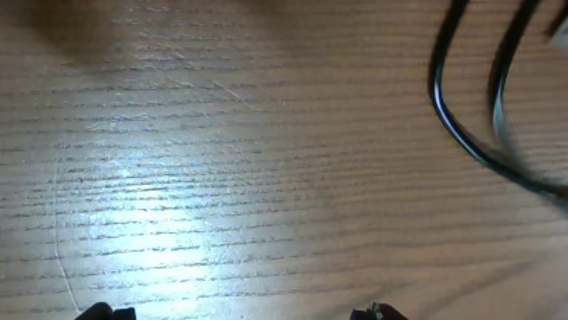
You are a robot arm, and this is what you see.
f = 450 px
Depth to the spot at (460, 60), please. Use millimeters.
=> 176mm
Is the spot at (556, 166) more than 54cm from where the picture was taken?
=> nope
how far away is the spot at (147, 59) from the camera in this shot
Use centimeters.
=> 13.7cm
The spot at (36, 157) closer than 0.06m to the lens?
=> nope
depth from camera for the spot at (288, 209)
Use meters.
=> 0.178m
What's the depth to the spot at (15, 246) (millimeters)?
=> 147mm
